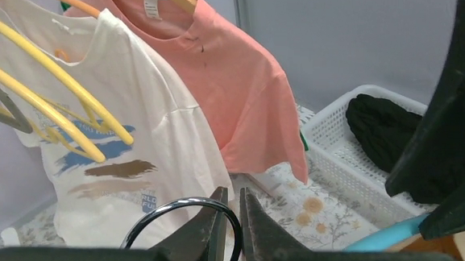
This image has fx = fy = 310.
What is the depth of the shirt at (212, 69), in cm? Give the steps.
Physical span ≈ 35.3 cm
Edge pixels: (156, 4), (306, 178)
Span in pixels = √((306 - 156)² + (178 - 4)²) = 230 px
Distance from the camera = focal length · physical span / span in pixels = 310 · 35.3 / 230 = 47.6 cm
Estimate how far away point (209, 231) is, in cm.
9.1
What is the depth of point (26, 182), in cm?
71.3
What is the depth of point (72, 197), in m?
0.666
